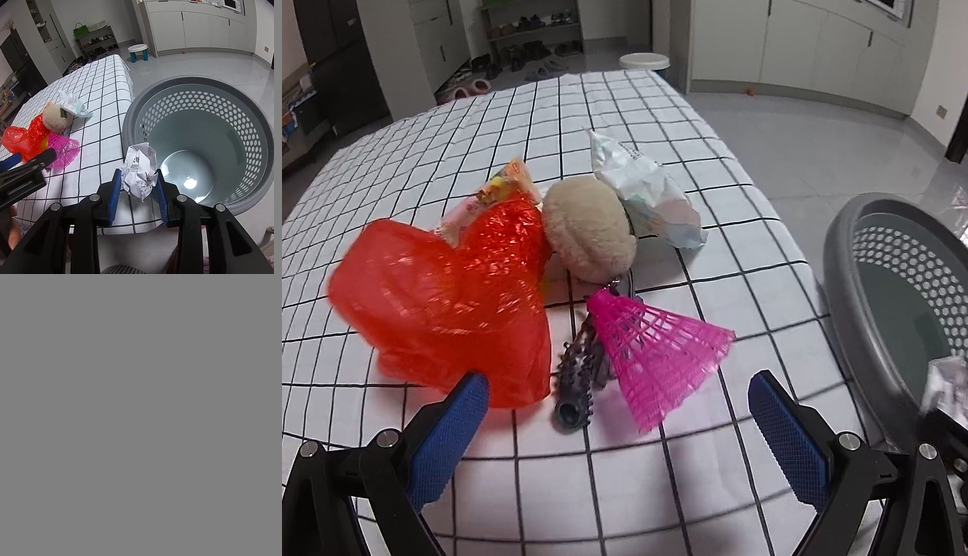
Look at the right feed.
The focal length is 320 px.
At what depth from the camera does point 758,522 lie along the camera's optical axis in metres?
0.115

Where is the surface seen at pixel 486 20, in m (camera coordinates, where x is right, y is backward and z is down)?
(-1.165, -1.893, -2.203)

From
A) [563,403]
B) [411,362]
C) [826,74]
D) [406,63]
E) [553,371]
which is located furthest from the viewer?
[826,74]

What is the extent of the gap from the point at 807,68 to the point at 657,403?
2089 millimetres

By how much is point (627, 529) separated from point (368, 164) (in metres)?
0.563

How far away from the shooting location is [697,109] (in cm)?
137.8

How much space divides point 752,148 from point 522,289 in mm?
1280

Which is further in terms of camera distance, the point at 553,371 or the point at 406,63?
the point at 406,63

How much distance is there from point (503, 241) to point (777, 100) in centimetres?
194.7

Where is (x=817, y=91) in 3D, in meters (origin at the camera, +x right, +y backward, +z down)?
(1.202, -1.510, -1.171)

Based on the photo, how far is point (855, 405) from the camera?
0.146m

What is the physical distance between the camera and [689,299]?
202 mm

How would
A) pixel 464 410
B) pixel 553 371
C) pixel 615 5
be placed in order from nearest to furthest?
1. pixel 464 410
2. pixel 553 371
3. pixel 615 5

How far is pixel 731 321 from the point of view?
0.190 meters

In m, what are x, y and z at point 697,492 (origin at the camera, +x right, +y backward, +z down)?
(0.036, -0.130, 0.105)

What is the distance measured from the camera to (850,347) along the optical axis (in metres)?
0.159

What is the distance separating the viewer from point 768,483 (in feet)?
0.421

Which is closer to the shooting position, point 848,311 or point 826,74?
point 848,311

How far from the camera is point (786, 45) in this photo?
1266mm

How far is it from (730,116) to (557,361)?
1.516m

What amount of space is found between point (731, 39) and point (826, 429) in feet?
5.870

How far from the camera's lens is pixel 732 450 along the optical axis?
0.468 feet

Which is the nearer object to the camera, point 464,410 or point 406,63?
point 464,410
